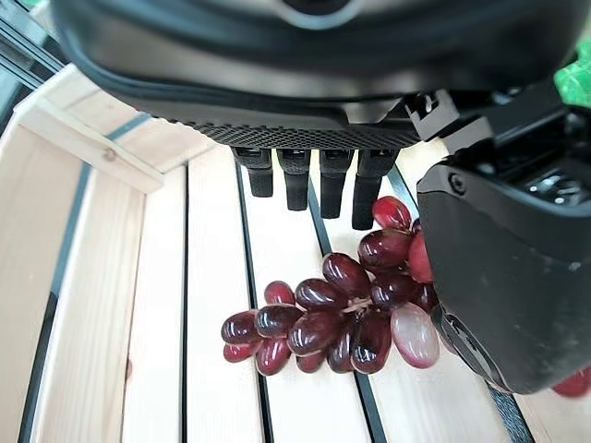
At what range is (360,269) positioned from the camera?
0.159 metres

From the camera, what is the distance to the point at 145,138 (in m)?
0.303

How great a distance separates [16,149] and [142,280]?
0.501 ft

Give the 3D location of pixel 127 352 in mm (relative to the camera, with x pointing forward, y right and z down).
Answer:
(256, -166, 110)

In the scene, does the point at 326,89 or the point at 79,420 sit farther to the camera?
the point at 79,420

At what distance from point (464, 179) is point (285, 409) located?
188 millimetres

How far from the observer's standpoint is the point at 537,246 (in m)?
0.050

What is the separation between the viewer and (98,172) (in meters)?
0.296

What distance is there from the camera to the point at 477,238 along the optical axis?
6.1 centimetres

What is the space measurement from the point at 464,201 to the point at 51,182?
13.22 inches

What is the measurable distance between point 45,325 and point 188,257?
0.372 feet

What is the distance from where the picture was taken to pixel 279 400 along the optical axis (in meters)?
0.191

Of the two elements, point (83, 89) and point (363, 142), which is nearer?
point (363, 142)

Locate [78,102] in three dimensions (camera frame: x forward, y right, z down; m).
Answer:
(0.260, -0.215, -0.118)

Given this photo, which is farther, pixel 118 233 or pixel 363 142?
pixel 118 233

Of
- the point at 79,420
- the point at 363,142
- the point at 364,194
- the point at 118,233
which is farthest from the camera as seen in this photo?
the point at 118,233

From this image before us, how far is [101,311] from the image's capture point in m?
0.247

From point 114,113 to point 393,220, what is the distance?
0.284 metres

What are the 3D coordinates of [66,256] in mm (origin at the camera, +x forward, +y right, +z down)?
(245, -212, 22)

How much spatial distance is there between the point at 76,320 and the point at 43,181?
12.9 centimetres

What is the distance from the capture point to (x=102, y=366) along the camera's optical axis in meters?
0.232

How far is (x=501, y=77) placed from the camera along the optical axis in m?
0.049

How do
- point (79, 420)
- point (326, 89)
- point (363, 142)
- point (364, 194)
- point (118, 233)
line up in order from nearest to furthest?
point (326, 89), point (363, 142), point (364, 194), point (79, 420), point (118, 233)
